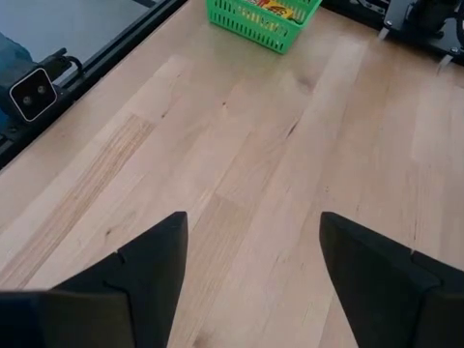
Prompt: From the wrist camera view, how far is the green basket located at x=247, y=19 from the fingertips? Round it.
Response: Estimated at 16 inches.

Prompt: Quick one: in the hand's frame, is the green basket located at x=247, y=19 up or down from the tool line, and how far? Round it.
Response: Move the gripper 4 inches up.

